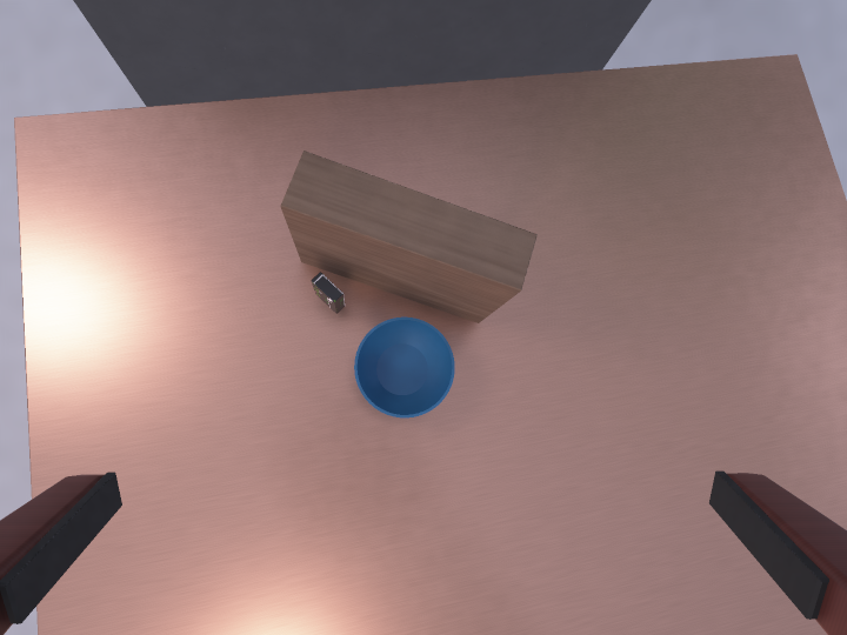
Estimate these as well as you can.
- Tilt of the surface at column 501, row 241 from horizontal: 0 degrees
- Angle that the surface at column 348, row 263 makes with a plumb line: 0 degrees
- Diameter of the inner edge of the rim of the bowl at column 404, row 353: 8.8 centimetres
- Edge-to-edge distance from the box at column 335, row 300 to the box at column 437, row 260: 1.6 centimetres
